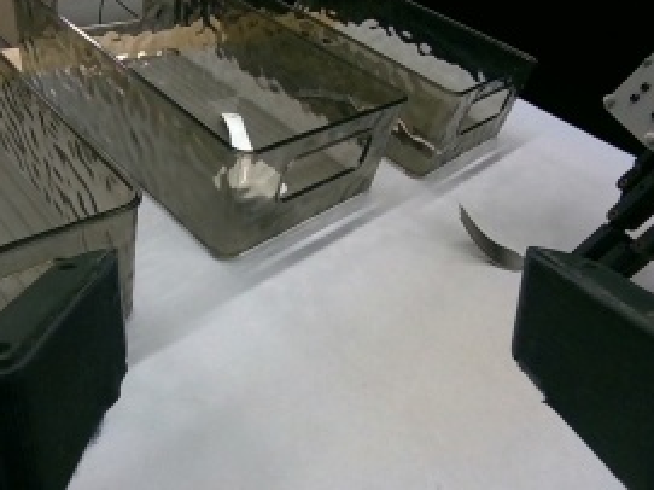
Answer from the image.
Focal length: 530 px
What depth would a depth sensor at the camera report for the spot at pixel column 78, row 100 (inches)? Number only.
13.6
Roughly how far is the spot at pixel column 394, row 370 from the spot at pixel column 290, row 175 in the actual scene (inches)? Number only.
6.7
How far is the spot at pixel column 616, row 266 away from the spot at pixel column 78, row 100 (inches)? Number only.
14.7
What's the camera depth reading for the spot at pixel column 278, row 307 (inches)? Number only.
11.4
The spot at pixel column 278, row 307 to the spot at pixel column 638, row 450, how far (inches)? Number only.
9.0
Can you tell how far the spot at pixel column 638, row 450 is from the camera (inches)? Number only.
2.9
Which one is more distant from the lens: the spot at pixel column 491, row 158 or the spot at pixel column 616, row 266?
spot at pixel column 491, row 158
